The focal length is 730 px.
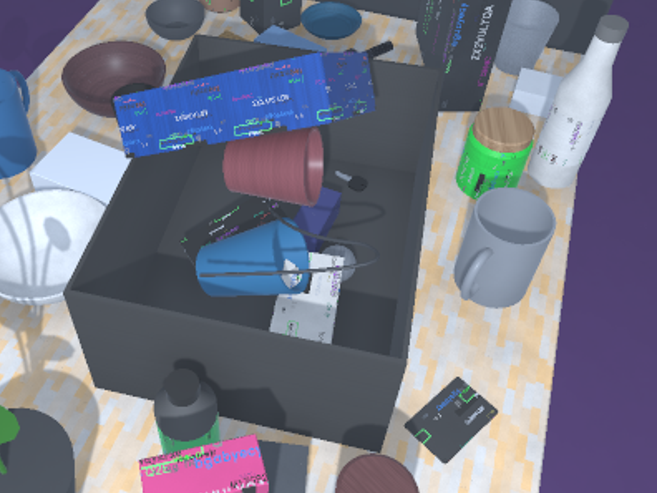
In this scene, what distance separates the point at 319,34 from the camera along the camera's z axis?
114.1 cm

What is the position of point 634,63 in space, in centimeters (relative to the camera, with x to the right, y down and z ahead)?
(92.7, -55.8, 232.7)

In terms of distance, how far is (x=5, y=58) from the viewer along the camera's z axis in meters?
2.159

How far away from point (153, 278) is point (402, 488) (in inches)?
15.56

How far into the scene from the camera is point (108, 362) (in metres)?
0.704

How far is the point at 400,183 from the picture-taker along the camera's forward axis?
971 mm

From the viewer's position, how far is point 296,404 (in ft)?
2.274

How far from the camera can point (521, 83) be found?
1.070 m

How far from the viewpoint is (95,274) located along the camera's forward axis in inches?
26.75

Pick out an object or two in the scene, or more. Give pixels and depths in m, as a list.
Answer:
- jar (495,151): 0.897 m
- cup (277,166): 0.720 m

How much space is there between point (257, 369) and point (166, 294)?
8.63 inches

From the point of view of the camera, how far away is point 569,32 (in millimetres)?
1256

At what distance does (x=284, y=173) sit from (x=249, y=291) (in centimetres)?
12.7

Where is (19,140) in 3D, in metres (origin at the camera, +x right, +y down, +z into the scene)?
(-0.399, -0.137, 0.907)

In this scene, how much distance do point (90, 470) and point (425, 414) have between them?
1.111 ft
